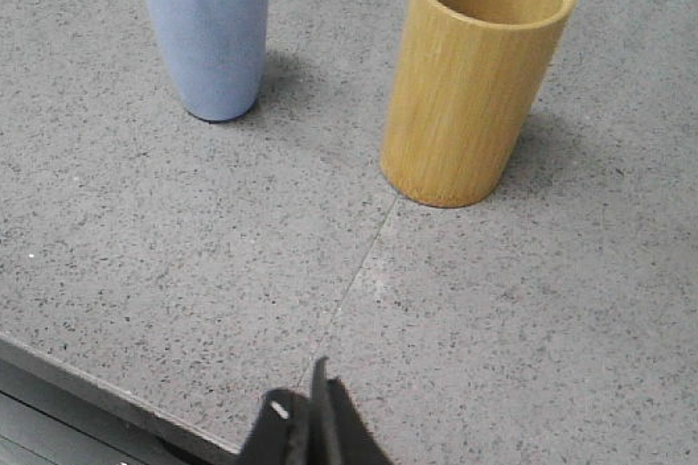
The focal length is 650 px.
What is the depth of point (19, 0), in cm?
53.7
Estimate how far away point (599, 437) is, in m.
0.326
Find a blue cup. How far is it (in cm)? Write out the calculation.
Position in the image: (209, 29)
Opposite edges: (157, 38), (265, 38)
Size in pixels = 265 - 157 = 108 px
Real size: about 6.6 cm
Distance = focal length * real size / size in pixels = 650 * 6.6 / 108 = 39.7 cm
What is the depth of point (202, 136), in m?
0.447
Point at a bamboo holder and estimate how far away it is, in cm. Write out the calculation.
Position in the image: (471, 1)
Opposite edges: (398, 64), (537, 90)
Size in pixels = sqrt((537 - 398)^2 + (90 - 64)^2) = 141 px
Real size: about 7.5 cm
Distance = focal length * real size / size in pixels = 650 * 7.5 / 141 = 34.6 cm
